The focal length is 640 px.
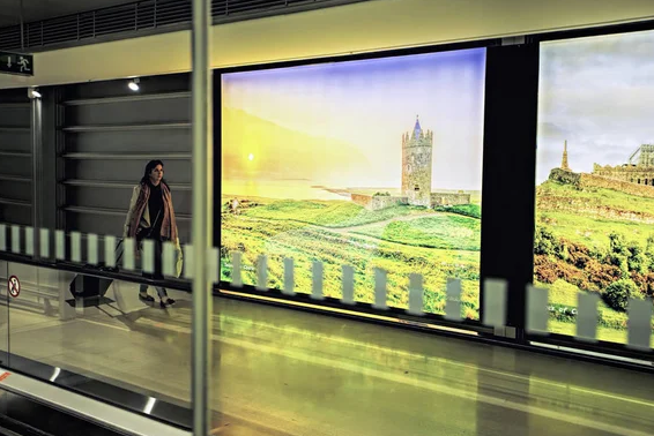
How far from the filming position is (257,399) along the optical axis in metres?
4.61

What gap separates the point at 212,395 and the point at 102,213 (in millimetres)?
4938

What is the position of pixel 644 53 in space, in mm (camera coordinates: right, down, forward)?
(2484, -1289, 5026)

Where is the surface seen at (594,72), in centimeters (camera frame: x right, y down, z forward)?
(219, -120, 525)

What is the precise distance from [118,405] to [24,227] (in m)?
5.78

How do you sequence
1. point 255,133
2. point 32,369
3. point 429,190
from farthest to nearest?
point 255,133, point 429,190, point 32,369

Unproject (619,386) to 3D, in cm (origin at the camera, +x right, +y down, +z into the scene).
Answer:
(224, 129, 490)

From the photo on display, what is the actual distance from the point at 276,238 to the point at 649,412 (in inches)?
170

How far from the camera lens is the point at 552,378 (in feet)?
16.7

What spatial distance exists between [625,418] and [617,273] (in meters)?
1.26

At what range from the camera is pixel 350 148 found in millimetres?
6882

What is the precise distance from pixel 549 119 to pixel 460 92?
93 cm

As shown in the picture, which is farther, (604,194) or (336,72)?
(336,72)

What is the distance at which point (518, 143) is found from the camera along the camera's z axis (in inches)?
222

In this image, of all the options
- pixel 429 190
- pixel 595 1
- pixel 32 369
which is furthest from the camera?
pixel 429 190

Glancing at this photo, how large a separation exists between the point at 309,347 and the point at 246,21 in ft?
9.76

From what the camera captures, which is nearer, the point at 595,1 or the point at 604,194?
the point at 595,1

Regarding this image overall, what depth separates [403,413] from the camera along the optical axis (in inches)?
172

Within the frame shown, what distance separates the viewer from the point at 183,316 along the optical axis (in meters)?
6.84

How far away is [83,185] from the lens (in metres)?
9.05

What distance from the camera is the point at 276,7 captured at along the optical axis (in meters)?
4.78

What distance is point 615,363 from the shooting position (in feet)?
17.3

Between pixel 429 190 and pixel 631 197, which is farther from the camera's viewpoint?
pixel 429 190
